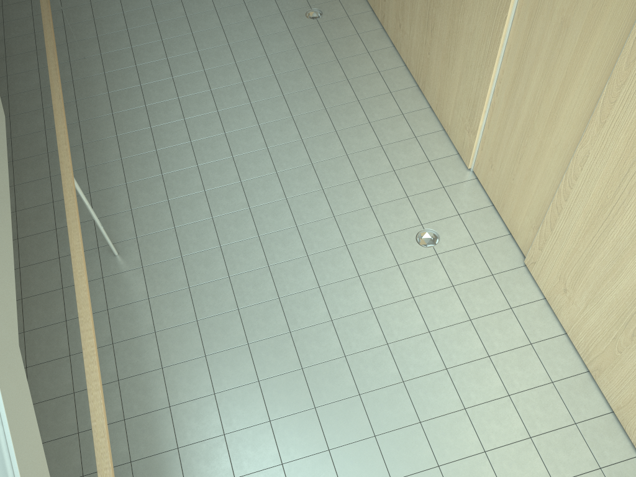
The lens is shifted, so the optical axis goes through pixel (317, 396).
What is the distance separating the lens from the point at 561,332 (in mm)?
3802

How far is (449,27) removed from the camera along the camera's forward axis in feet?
13.6

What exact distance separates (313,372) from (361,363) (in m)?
0.34

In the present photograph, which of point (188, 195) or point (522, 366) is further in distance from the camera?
point (188, 195)

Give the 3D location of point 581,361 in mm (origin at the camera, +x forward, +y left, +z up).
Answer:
(3694, -1846, 247)

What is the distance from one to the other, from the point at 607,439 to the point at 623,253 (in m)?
1.19

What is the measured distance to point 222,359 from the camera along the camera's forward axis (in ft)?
12.6

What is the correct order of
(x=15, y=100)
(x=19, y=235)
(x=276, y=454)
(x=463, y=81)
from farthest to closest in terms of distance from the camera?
(x=15, y=100) → (x=19, y=235) → (x=463, y=81) → (x=276, y=454)

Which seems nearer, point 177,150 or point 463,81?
point 463,81

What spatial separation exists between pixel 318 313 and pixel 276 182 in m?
1.41

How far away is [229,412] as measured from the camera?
366cm

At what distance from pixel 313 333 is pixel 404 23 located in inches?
129

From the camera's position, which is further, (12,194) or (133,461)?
(12,194)

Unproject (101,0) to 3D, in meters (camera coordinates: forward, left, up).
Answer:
(5.87, 2.41, 4.40)

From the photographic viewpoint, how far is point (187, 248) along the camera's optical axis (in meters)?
4.30

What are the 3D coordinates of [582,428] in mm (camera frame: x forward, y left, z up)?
(3486, -1750, -210)

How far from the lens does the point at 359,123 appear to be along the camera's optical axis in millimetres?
4831

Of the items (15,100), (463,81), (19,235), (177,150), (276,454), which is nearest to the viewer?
(276,454)

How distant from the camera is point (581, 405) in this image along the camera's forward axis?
3.56m

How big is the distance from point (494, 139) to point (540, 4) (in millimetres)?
973

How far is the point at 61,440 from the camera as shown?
143 inches

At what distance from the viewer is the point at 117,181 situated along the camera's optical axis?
15.3 feet

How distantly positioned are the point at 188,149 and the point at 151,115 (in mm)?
626
